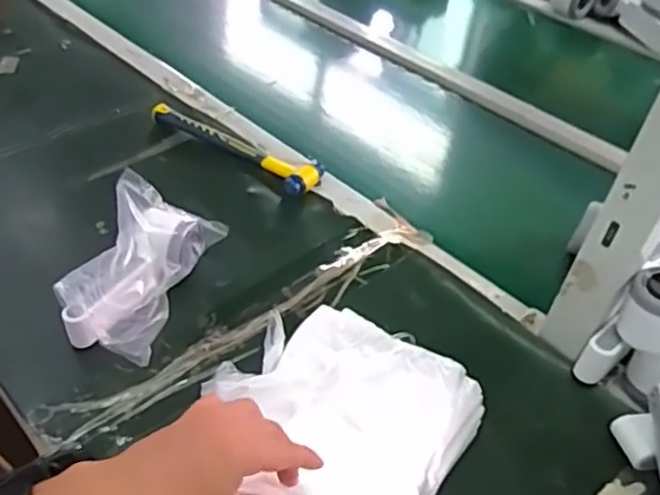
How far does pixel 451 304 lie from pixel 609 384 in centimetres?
15.2

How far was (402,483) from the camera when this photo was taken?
0.47 metres

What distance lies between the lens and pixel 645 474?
1.739ft

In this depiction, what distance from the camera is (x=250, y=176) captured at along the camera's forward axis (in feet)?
2.56

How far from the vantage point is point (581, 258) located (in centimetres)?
56.0

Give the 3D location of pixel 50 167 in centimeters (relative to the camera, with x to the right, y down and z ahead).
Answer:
(-33.8, -9.6, 78.2)

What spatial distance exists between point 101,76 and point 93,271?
0.48 m

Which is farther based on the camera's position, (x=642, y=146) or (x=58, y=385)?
(x=58, y=385)

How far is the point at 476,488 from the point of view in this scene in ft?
1.68

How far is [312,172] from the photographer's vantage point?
2.569ft

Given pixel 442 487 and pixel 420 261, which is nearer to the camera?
pixel 442 487

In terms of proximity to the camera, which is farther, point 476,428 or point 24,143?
point 24,143

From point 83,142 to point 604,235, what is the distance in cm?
60.1

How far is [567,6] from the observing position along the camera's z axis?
122.8 cm

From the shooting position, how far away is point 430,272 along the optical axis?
2.178ft

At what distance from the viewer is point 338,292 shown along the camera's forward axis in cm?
64.7

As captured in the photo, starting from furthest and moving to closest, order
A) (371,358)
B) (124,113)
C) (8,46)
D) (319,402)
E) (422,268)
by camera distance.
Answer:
(8,46), (124,113), (422,268), (371,358), (319,402)

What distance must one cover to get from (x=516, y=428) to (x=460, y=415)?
0.07 m

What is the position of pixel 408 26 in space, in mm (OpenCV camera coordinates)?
(175, -504, 1602)

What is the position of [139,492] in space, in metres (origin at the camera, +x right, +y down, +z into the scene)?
(-0.106, 0.136, 0.352)

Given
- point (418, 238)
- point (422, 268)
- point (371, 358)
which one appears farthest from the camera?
point (418, 238)

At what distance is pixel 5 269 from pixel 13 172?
0.16 metres

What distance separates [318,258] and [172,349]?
188 mm
